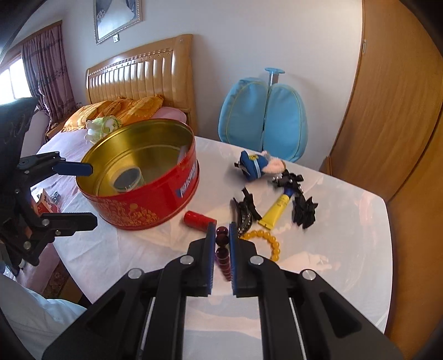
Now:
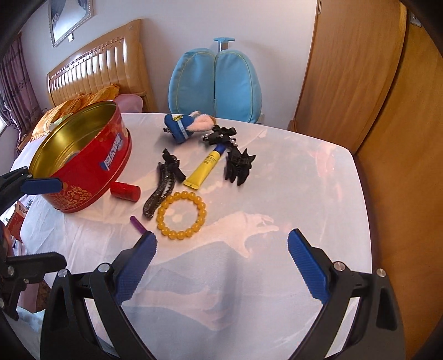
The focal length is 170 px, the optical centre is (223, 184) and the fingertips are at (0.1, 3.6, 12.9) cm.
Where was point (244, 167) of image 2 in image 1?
[310, 214]
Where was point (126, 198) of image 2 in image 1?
[201, 229]
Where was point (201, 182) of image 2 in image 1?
[275, 223]
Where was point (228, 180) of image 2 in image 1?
[295, 223]
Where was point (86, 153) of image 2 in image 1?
[166, 178]
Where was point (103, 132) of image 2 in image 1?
[185, 160]
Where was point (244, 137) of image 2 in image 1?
[305, 183]
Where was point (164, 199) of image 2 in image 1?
[241, 235]
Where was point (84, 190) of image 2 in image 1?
[153, 213]
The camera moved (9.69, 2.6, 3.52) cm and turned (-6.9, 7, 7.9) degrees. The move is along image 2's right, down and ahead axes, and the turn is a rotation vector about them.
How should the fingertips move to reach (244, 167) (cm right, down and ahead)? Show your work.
In image 1: (310, 214)
Lens distortion: too large to triangulate
Depth ≈ 26.9 cm
Right of the camera = (x − centre x) × depth ÷ focal length = (244 − 223) × 26.9 ÷ 170 = 3.3 cm
Down from the camera = (y − centre y) × depth ÷ focal length = (167 − 184) × 26.9 ÷ 170 = -2.7 cm
From the fingertips = (right, down, depth) − fingertips = (3.3, -2.7, 26.9) − (0.1, 3.6, 12.9) = (3.2, -6.3, 14.0) cm
Between the fingers? no
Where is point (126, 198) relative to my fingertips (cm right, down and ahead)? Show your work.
In image 1: (201, 229)
Lens distortion: too large to triangulate
Depth ≈ 24.6 cm
Right of the camera ≈ -15.8 cm
Down from the camera ≈ 2.3 cm
From the fingertips = (right, down, depth) − fingertips = (-15.8, 2.3, 24.6) − (0.1, 3.6, 12.9) = (-15.9, -1.3, 11.7) cm
Between the fingers? no
